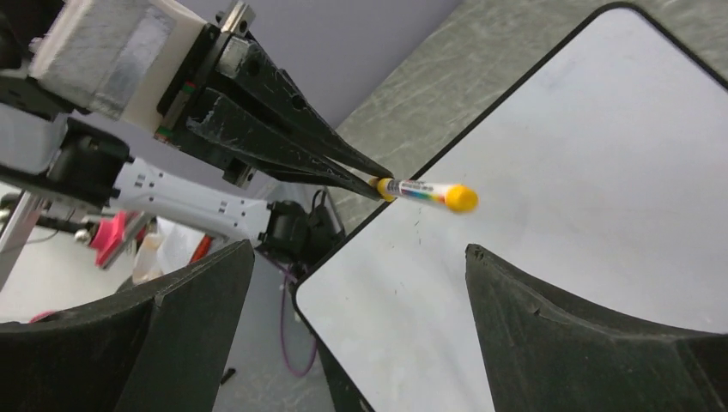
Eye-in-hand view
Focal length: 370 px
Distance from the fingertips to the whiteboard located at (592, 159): 25.4 cm.
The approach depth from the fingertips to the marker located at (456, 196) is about 0.6 cm.
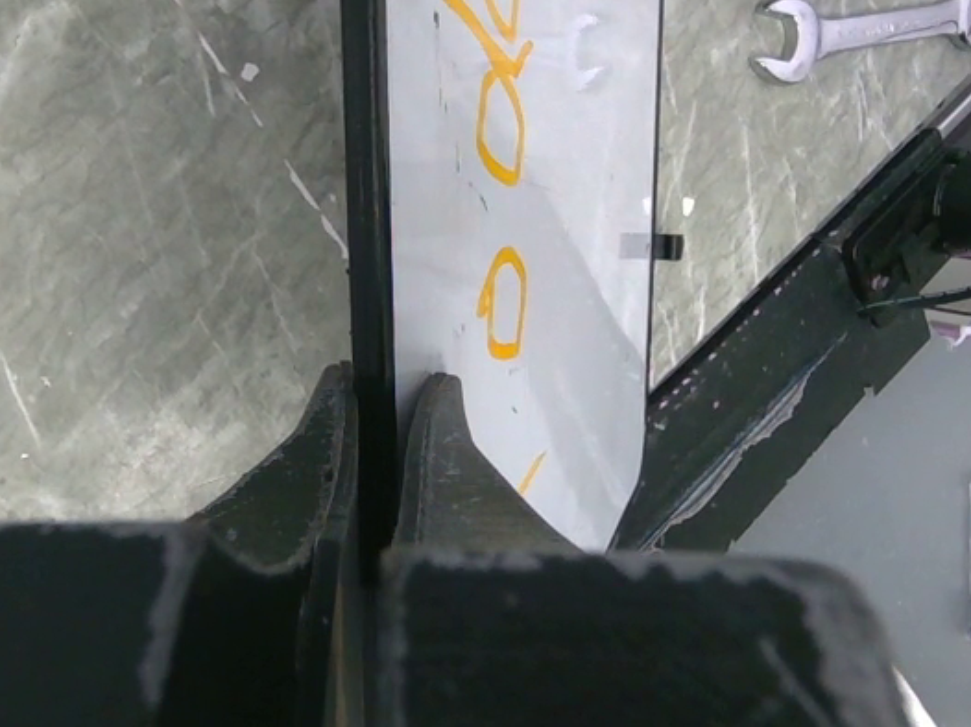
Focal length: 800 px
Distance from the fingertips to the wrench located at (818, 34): 41.1 cm.
